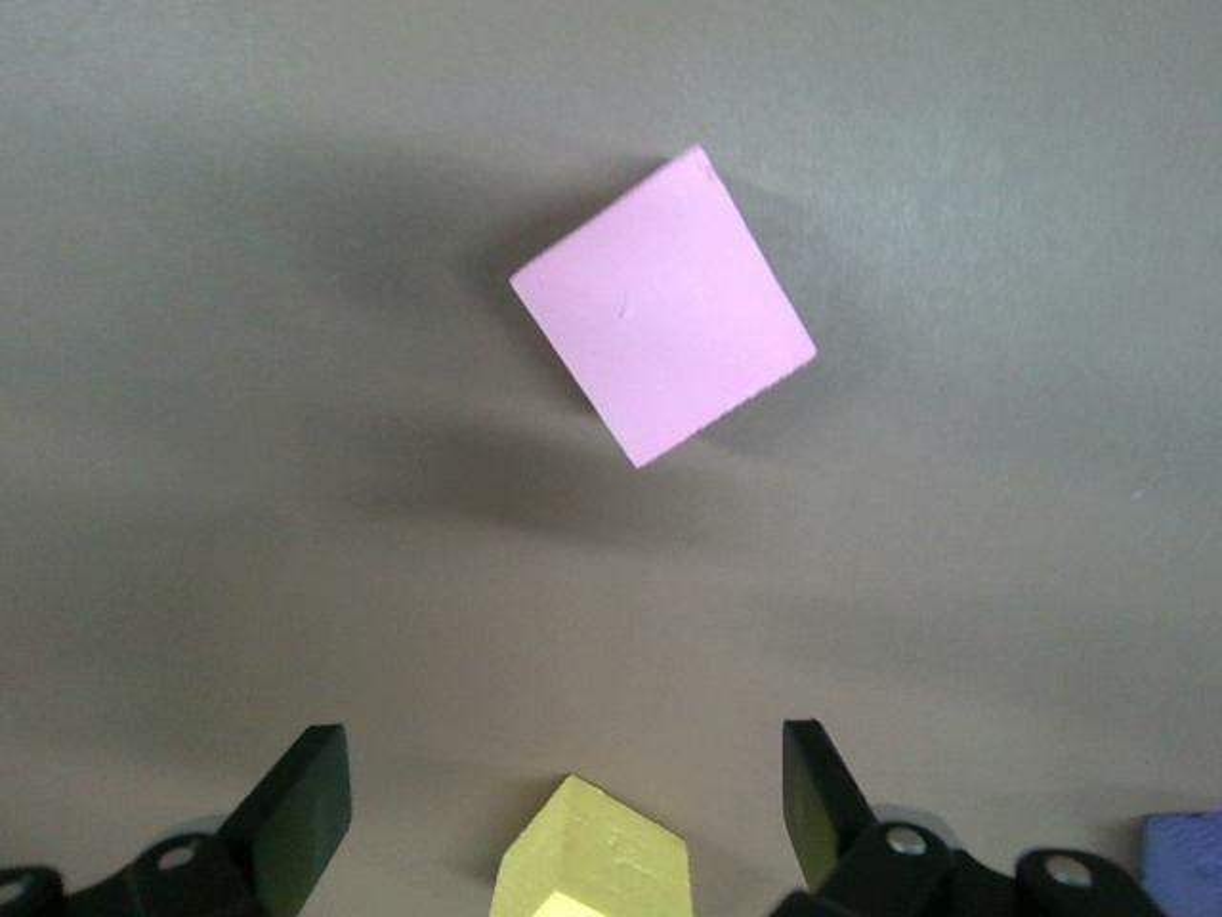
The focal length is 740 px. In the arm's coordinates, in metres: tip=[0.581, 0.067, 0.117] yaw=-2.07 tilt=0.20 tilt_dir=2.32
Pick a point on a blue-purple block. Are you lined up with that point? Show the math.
Blue-purple block: at (1180, 858)
Going straight down, the gripper lands at: (604, 524)
Offset right in the picture ≈ 0.228 m
Offset up in the picture ≈ -0.132 m
Picture right, in the arm's axes = (cos(yaw), sin(yaw)) = (cos(-2.07), sin(-2.07)) = (-0.479, -0.878)
Picture up, in the arm's axes = (-sin(yaw), cos(yaw)) = (0.878, -0.479)
Move = offset right × picture right + offset up × picture up = 0.228 × (-0.479, -0.878) + (-0.132) × (0.878, -0.479) = (-0.225, -0.137) m
Target = tip + move = (0.581, 0.067) + (-0.225, -0.137) = (0.356, -0.070) m
Distance to move = √((-0.225)² + (-0.137)²) = 0.263 m
Lined up (within 0.02 m)? 0.263 ≥ 0.02, so no
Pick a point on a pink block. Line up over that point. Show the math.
Pink block: at (659, 304)
Going straight down, the gripper lands at: (604, 524)
Offset right in the picture ≈ 0.020 m
Offset up in the picture ≈ 0.087 m
Picture right, in the arm's axes = (cos(yaw), sin(yaw)) = (cos(-2.07), sin(-2.07)) = (-0.479, -0.878)
Picture up, in the arm's axes = (-sin(yaw), cos(yaw)) = (0.878, -0.479)
Move = offset right × picture right + offset up × picture up = 0.020 × (-0.479, -0.878) + 0.087 × (0.878, -0.479) = (0.067, -0.059) m
Target = tip + move = (0.581, 0.067) + (0.067, -0.059) = (0.648, 0.008) m
Distance to move = √(0.067² + (-0.059)²) = 0.089 m
Lined up to begin with (within 0.02 m)? 0.089 ≥ 0.02, so no
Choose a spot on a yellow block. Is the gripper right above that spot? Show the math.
Yellow block: at (587, 858)
Going straight down, the gripper lands at: (604, 524)
Offset right in the picture ≈ -0.006 m
Offset up in the picture ≈ -0.125 m
Picture right, in the arm's axes = (cos(yaw), sin(yaw)) = (cos(-2.07), sin(-2.07)) = (-0.479, -0.878)
Picture up, in the arm's axes = (-sin(yaw), cos(yaw)) = (0.878, -0.479)
Move = offset right × picture right + offset up × picture up = -0.006 × (-0.479, -0.878) + (-0.125) × (0.878, -0.479) = (-0.107, 0.065) m
Target = tip + move = (0.581, 0.067) + (-0.107, 0.065) = (0.474, 0.132) m
Distance to move = √((-0.107)² + 0.065²) = 0.125 m
Lined up (within 0.02 m)? 0.125 ≥ 0.02, so no
